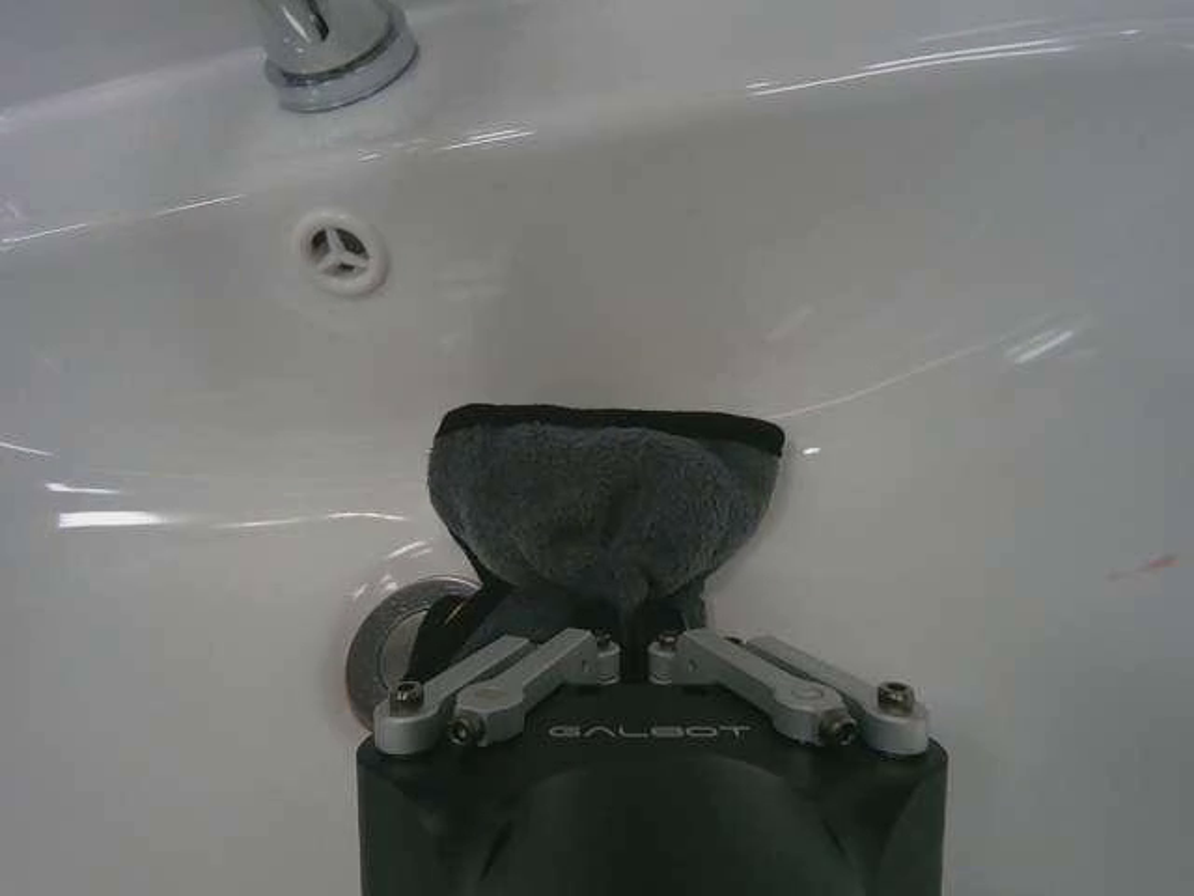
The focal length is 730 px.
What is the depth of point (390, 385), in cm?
25.6
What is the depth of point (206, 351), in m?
0.249
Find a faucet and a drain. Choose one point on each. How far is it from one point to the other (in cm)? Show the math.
Faucet: at (333, 51), depth ≈ 21.0 cm
Drain: at (342, 251), depth ≈ 22.1 cm
Gap in the image plane ≈ 5.5 cm
Depth gap = 22.1 - 21.0 = 1.1 cm
Total distance = √(gap in the image plane² + depth gap²) = √(5.5² + 1.1²) = 5.6 cm
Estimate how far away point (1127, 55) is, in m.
0.168
